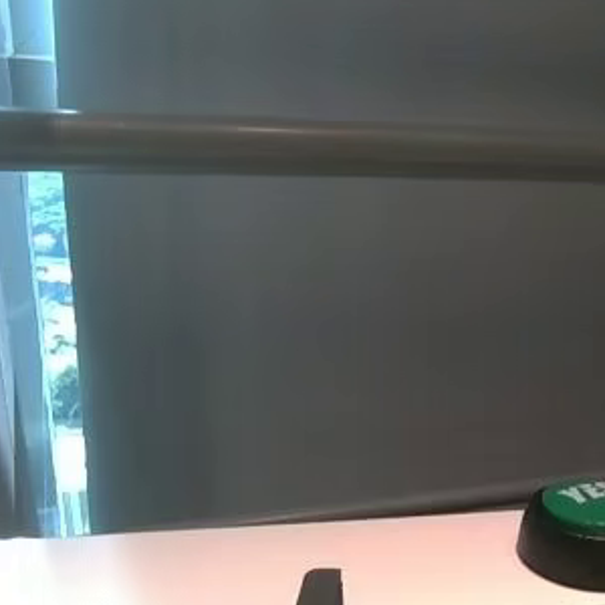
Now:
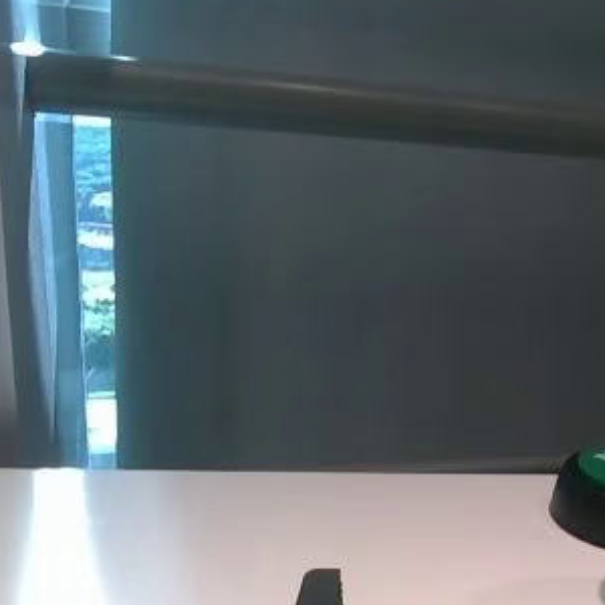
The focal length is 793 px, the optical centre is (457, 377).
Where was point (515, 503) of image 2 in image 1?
[482, 544]
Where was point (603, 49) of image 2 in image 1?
[556, 68]
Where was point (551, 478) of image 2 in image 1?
[516, 518]
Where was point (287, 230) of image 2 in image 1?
[248, 268]
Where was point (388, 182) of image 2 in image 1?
[348, 213]
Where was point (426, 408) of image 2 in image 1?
[401, 436]
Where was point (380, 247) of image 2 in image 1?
[344, 278]
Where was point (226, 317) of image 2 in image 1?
[192, 359]
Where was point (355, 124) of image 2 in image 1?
[305, 162]
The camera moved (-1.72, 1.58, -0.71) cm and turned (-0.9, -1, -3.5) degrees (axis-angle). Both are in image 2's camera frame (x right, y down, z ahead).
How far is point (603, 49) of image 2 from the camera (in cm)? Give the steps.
In image 1: (556, 68)
Lens distortion: small
Without the rotation = (556, 68) rotated by (0.9, 1, 3.5) degrees = (590, 60)
Shift in x = 590 − 603 = -13 px
Pixels from centre = 590 − 457 = 133 px
Depth = (focal length × move right − pixels from centre × move ahead) / shift = (793 × (-1.72) − 133 × (-0.71)) / (-13) = (-1363.96 − (-94.43)) / (-13) = -1269.53 / (-13) = 97.7 cm
